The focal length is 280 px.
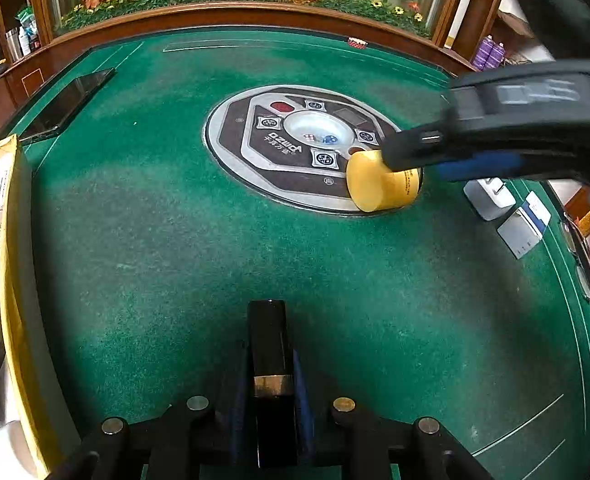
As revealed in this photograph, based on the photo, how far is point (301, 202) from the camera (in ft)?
0.59

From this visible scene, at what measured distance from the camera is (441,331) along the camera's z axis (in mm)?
146

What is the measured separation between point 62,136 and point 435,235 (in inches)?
13.84

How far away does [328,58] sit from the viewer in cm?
37.5

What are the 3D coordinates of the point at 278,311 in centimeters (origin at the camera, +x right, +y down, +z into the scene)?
(-0.7, 3.1, 12.0)

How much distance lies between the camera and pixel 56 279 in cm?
12.0

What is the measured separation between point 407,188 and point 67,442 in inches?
8.75

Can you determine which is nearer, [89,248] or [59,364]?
[59,364]

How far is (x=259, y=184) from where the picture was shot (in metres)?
0.18

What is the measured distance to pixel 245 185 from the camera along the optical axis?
0.18 metres

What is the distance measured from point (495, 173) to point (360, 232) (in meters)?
0.10

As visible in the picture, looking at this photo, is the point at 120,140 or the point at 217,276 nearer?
the point at 217,276

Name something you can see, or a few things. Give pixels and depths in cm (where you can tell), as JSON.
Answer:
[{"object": "black phone", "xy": [67, 104], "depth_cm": 22.1}, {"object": "gold band", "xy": [274, 386]}, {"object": "green counter", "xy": [163, 236], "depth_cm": 15.0}, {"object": "yellow-rimmed bin", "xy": [10, 254]}]

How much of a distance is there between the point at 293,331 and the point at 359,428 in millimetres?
73

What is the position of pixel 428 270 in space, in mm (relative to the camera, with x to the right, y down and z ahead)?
(88, 18, 169)

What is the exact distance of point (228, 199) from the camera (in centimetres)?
17.3

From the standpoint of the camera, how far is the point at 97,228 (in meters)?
0.14
